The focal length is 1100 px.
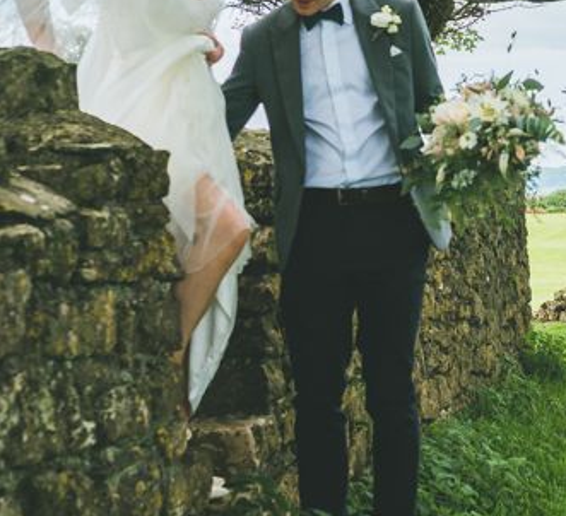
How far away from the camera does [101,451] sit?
3184 millimetres

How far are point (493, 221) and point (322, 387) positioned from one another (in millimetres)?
5087

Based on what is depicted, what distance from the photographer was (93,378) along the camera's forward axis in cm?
316

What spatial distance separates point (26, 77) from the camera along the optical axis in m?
3.54

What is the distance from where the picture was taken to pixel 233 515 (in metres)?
3.79

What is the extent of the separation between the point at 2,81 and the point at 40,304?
0.97 metres

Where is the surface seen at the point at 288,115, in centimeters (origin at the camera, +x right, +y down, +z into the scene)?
(2, -49, 379)

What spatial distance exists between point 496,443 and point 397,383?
10.2 feet

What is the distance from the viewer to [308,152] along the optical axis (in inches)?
150

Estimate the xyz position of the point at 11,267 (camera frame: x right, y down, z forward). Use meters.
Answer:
(-0.65, 0.02, 2.78)

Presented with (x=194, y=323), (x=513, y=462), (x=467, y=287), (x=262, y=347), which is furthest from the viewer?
(x=467, y=287)

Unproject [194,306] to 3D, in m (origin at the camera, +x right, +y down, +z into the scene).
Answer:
(-0.28, 0.15, 3.66)

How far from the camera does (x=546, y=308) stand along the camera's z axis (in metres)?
20.8

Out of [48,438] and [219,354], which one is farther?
[219,354]

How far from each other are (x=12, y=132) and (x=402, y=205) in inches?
50.3

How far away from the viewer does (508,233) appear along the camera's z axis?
945 cm

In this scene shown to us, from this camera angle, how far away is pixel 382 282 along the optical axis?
3.75 metres

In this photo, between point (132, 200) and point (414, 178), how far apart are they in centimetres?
93

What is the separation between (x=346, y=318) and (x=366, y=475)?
1637mm

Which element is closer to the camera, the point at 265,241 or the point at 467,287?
the point at 265,241

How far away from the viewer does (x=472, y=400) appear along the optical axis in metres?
7.60

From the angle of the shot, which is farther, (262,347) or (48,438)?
(262,347)

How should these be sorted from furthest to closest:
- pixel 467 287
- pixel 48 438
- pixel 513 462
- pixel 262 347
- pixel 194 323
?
pixel 467 287 > pixel 513 462 > pixel 262 347 > pixel 194 323 > pixel 48 438
